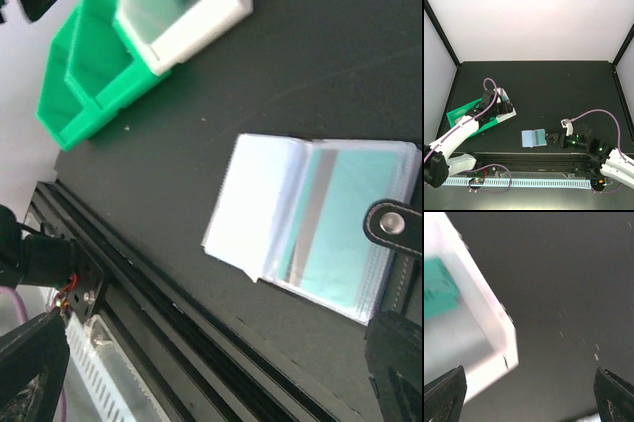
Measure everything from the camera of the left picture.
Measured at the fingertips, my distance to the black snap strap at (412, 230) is 10.8 centimeters.
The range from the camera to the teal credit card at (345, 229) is 19.4 centimeters.
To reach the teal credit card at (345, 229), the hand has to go right.
